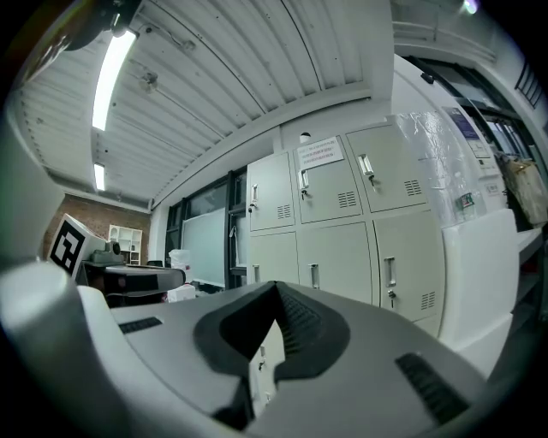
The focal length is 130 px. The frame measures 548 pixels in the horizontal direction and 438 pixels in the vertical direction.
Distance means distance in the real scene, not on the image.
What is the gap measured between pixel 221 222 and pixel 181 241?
4.928 feet

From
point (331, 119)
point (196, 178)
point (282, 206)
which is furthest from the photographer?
point (196, 178)

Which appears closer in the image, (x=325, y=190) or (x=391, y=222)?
(x=391, y=222)

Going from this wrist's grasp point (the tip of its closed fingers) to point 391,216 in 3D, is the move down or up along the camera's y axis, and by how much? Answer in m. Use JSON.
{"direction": "up", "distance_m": 0.062}

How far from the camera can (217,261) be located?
190.7cm

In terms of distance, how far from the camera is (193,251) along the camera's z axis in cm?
230.5

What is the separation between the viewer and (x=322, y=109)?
1.165 meters

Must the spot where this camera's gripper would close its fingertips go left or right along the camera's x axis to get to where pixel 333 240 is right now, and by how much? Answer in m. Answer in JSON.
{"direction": "right", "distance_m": 0.236}

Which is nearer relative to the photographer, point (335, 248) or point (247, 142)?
point (335, 248)

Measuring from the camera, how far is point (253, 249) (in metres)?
0.669

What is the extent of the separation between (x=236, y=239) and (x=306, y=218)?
1.426 m

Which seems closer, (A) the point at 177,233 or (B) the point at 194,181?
(B) the point at 194,181

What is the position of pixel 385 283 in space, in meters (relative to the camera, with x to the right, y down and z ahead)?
(0.399, 0.235, 0.361)

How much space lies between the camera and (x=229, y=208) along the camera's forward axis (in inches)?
72.41

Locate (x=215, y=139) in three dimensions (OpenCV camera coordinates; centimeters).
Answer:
(-93.6, -121.8, 169.4)

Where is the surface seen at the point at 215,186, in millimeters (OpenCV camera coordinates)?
(-1185, -629, 2338)

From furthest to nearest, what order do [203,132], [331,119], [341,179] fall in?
[203,132] → [331,119] → [341,179]

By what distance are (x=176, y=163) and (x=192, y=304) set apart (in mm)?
2936

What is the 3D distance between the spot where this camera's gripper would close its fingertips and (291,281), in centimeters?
49.4

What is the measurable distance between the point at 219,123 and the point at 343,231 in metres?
1.938

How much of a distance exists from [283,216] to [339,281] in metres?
0.377

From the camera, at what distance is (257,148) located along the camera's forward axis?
1625mm

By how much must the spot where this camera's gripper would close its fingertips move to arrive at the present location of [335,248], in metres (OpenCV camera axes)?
(0.241, 0.064, 0.378)

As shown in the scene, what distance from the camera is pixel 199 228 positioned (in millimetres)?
2314

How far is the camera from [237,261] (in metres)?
1.707

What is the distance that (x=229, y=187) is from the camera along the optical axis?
6.338 ft

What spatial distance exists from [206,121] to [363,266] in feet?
7.051
